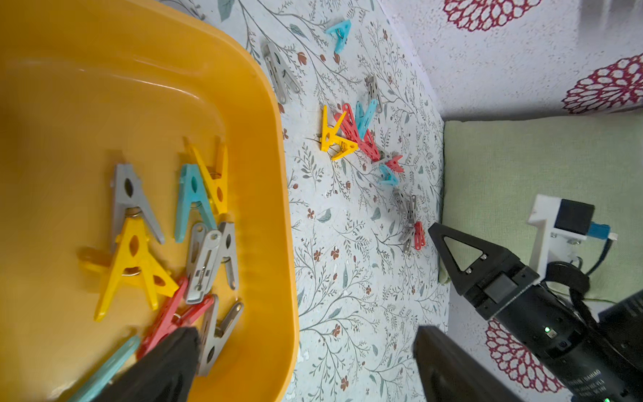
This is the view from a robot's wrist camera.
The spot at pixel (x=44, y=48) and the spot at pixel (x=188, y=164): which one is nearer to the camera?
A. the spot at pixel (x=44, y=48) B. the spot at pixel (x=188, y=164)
A
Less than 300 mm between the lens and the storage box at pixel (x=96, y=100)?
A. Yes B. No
A
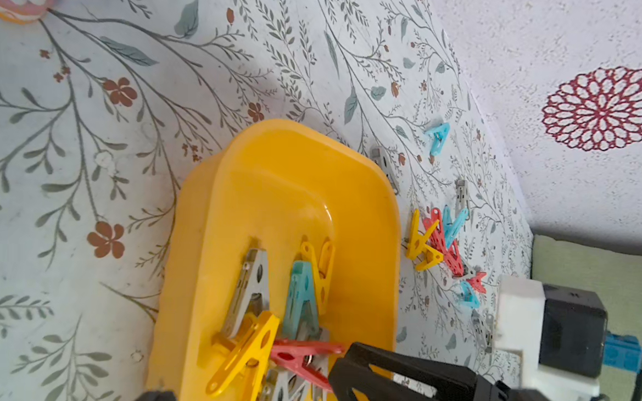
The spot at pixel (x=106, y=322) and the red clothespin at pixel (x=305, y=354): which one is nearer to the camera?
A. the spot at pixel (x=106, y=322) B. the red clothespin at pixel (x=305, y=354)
A
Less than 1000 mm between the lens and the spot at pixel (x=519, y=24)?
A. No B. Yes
B
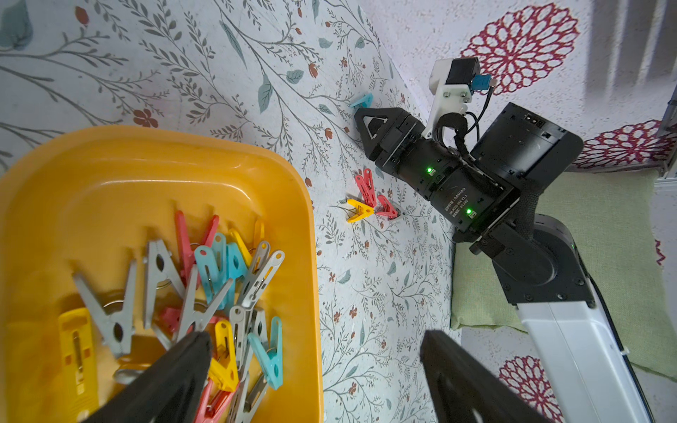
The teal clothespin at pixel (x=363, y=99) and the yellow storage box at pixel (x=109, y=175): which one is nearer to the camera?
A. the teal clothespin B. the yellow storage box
B
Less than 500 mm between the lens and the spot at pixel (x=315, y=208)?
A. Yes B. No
A
